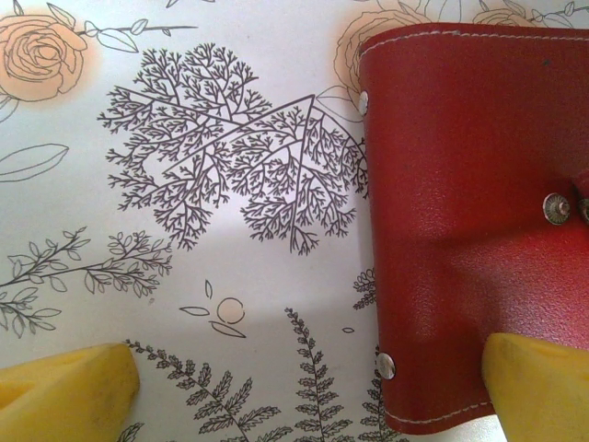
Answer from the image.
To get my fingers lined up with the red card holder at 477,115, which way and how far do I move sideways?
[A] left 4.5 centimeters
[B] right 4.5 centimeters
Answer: B
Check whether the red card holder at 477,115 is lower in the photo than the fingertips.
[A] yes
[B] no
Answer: B
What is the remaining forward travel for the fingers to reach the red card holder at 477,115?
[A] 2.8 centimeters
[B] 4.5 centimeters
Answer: A
